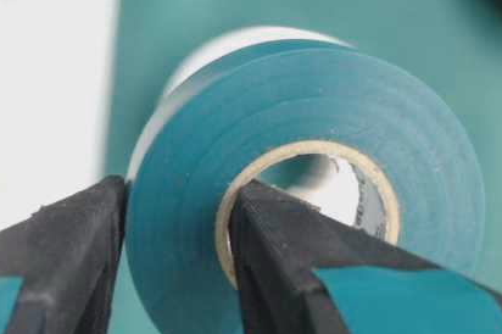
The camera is 25.8 cm above the work surface.
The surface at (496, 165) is 0.0 cm above the work surface.
